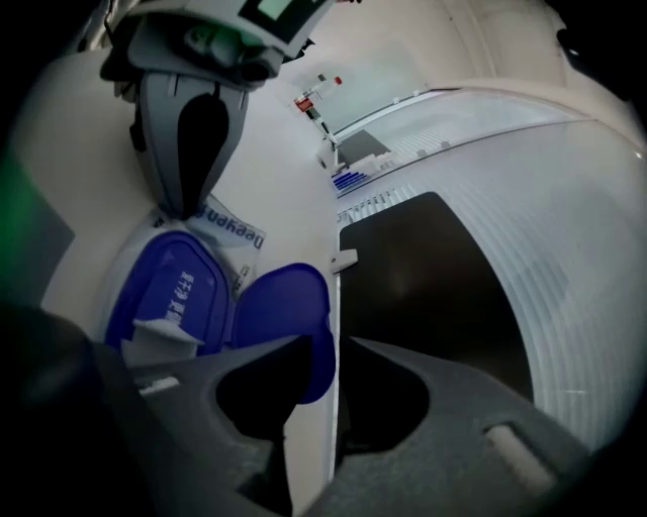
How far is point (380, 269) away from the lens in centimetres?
25.1

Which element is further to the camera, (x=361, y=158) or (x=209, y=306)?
(x=361, y=158)

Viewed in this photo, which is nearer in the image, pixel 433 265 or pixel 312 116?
pixel 433 265

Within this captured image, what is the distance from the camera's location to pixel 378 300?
22.3cm

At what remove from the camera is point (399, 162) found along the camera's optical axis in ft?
1.412

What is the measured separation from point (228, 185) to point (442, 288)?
0.306m

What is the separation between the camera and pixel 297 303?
0.420 ft

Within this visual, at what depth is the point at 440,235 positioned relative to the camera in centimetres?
21.2

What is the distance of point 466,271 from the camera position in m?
0.162

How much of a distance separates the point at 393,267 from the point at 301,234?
6.56 inches

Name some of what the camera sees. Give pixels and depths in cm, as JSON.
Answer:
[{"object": "round blue plastic lid", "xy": [288, 303], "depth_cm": 12.7}]

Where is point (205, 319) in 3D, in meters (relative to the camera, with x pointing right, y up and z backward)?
(-0.087, -0.046, -0.091)

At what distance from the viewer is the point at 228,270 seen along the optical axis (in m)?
0.115

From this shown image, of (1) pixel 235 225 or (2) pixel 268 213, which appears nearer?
(1) pixel 235 225

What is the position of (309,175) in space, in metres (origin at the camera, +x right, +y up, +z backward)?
(-0.041, 0.229, -0.392)

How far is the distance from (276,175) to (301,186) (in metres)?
0.081

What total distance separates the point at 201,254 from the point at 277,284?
0.069 m

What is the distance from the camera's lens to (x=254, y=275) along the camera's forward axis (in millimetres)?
133
